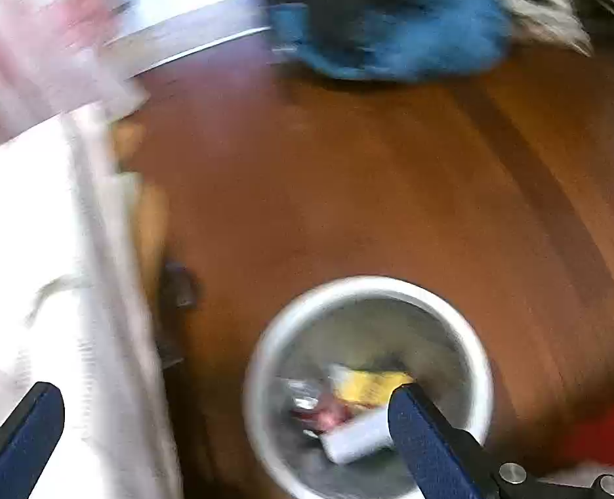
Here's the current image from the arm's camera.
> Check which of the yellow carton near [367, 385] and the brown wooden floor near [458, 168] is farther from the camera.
Probably the brown wooden floor.
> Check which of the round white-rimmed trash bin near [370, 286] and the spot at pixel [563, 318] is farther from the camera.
Probably the spot at pixel [563, 318].
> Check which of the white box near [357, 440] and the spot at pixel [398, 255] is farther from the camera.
Probably the spot at pixel [398, 255].
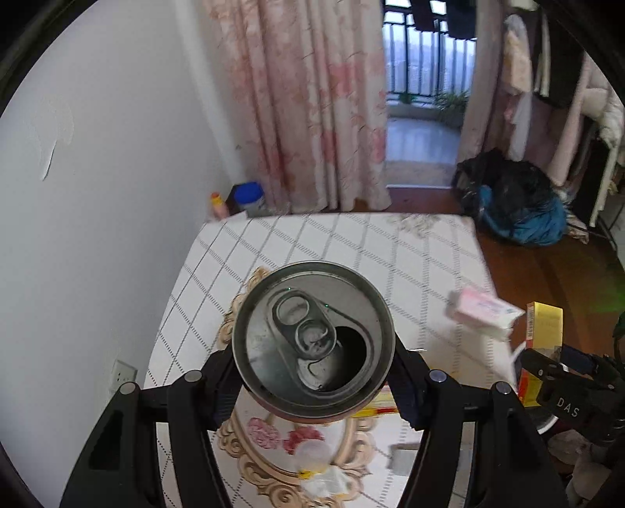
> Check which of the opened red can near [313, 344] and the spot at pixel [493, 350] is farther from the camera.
Probably the spot at pixel [493, 350].
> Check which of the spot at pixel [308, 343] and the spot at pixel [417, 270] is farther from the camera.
Probably the spot at pixel [417, 270].
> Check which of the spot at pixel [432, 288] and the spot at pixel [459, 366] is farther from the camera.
Probably the spot at pixel [432, 288].
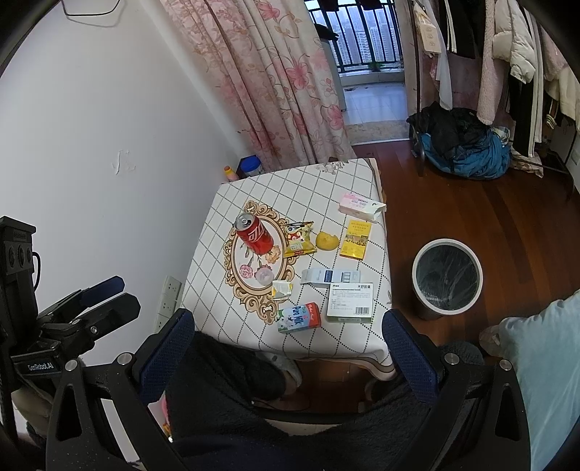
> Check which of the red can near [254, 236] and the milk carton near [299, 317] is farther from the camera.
Probably the red can.
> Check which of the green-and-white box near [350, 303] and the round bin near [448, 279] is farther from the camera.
Probably the round bin.
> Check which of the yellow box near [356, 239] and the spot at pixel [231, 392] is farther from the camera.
Probably the yellow box near [356, 239].
